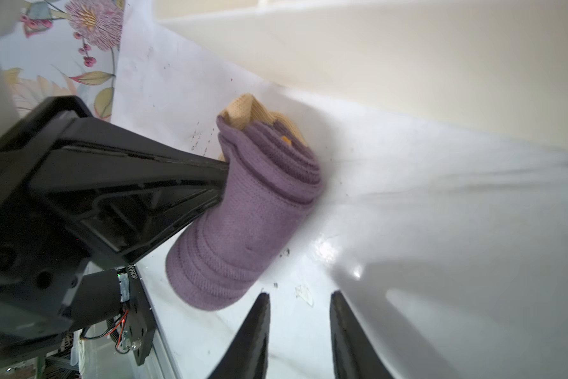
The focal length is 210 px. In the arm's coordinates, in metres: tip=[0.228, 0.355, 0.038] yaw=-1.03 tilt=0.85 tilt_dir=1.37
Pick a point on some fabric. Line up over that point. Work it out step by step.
Fabric: pixel (226, 249)
Going straight down, the gripper lands at: (327, 285)
Error right in the picture ≈ -0.032 m
Error up in the picture ≈ 0.021 m
Picture right, in the arm's axes = (cos(yaw), sin(yaw)) = (cos(-1.03), sin(-1.03)) = (0.515, -0.857)
Picture up, in the arm's axes = (-sin(yaw), cos(yaw)) = (0.857, 0.515)
Move = error right · picture right + error up · picture up = -0.032 · (0.515, -0.857) + 0.021 · (0.857, 0.515) = (0.002, 0.038) m
New position = tip + move = (0.228, 0.355) + (0.002, 0.038) = (0.230, 0.393) m
Distance to move = √(0.002² + 0.038²) = 0.038 m
Lined up already (within 0.02 m)? 0.038 ≥ 0.02, so no
